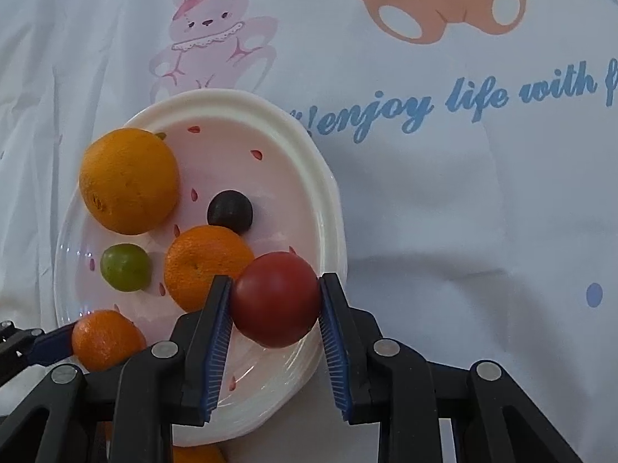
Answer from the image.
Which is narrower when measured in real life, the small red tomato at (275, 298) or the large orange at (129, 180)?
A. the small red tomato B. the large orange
A.
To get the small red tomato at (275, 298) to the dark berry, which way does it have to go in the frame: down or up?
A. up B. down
A.
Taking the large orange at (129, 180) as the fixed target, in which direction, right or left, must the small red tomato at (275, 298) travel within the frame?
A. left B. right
A.
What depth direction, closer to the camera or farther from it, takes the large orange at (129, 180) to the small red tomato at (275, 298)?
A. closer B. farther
A.
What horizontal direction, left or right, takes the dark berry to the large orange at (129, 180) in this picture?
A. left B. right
A.
